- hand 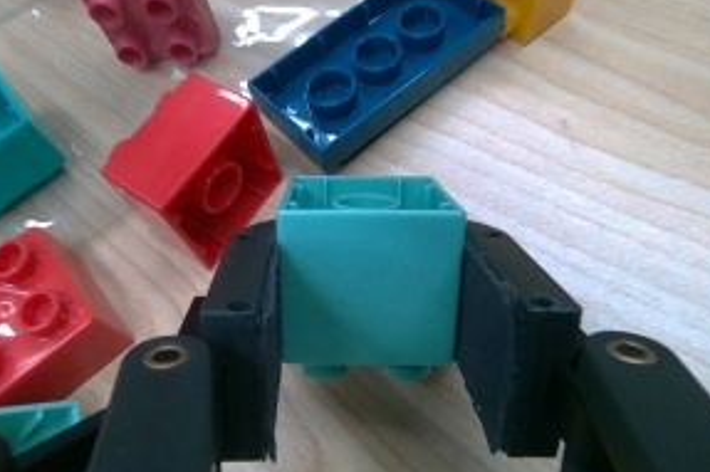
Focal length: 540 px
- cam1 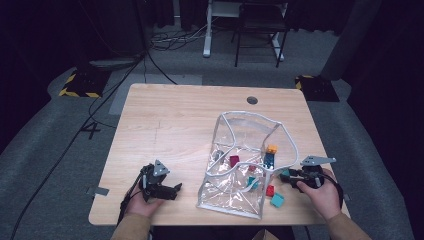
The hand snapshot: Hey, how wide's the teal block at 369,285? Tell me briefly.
Something like 2.6cm.
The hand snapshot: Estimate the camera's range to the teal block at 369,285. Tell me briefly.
I'd estimate 8.1cm.
